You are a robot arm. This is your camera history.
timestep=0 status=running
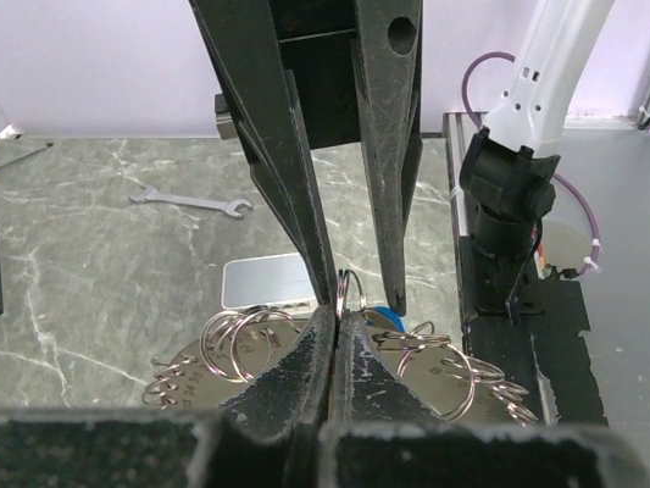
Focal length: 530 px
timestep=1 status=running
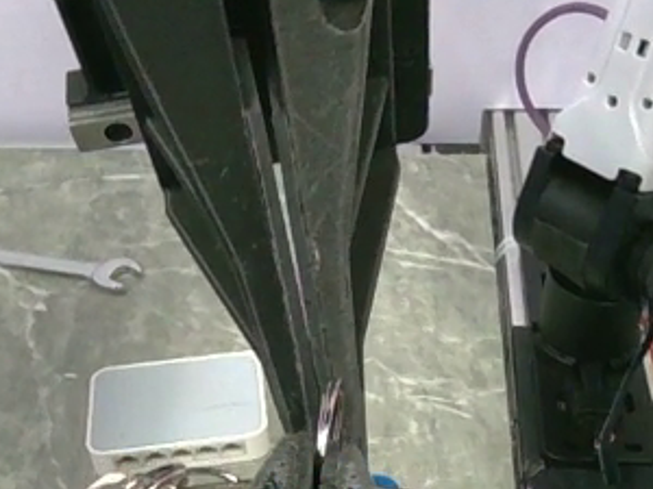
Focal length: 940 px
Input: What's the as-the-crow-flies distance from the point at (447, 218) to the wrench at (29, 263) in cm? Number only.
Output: 31.1
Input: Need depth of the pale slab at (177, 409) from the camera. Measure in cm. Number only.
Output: 55.0
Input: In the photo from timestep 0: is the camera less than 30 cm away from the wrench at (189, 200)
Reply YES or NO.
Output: NO
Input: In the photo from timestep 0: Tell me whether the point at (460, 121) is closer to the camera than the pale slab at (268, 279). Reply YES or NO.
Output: NO
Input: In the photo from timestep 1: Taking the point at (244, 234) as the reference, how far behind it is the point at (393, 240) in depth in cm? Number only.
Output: 54.9
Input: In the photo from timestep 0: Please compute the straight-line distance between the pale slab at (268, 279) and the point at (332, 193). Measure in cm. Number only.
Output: 18.4
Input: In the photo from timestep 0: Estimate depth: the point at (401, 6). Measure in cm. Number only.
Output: 14.1
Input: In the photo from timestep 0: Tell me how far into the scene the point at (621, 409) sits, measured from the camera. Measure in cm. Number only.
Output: 44.4
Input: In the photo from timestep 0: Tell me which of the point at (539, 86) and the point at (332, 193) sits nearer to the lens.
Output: point at (539, 86)
